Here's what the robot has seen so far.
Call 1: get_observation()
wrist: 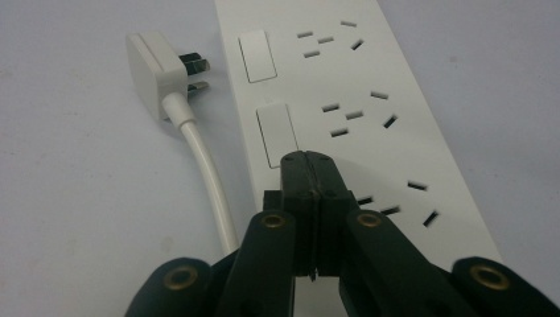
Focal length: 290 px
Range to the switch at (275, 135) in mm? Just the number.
129

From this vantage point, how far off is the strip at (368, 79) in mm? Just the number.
136

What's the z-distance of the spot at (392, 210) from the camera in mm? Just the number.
116

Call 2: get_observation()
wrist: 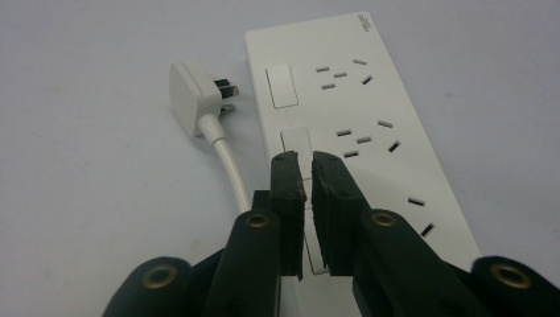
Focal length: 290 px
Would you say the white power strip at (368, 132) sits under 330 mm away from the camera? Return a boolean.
true

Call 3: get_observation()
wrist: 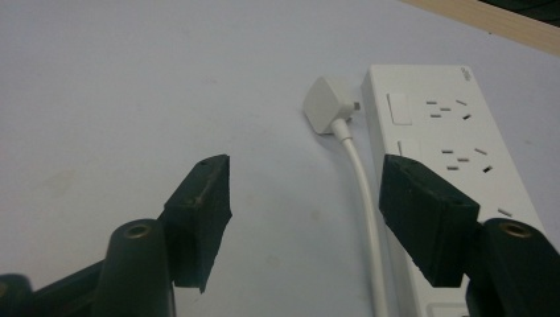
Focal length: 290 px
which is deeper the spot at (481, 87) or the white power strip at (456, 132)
spot at (481, 87)

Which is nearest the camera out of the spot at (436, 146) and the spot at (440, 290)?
spot at (440, 290)

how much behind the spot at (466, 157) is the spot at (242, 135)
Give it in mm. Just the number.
39

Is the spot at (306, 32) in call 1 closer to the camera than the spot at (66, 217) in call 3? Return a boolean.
true

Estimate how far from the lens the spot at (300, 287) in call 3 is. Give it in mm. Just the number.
177

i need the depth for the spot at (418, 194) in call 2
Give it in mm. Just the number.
140

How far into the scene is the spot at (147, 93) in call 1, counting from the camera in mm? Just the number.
150

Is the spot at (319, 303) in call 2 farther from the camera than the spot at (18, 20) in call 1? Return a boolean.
false

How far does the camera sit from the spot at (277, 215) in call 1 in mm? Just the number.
73

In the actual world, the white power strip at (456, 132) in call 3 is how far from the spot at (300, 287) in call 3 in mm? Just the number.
155

